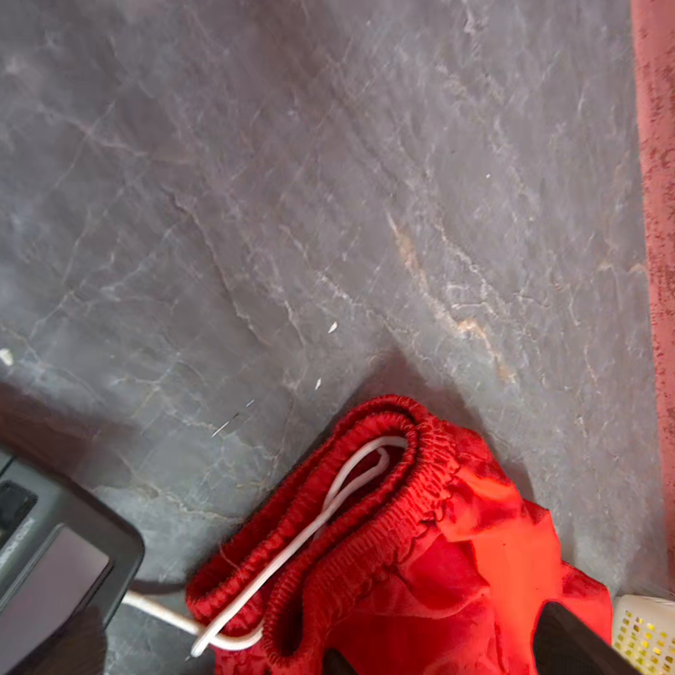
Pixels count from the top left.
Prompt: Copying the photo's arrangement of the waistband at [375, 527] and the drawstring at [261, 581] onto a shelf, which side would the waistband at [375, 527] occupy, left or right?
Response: right

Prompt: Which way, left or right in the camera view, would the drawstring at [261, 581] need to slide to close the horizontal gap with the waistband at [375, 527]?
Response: right

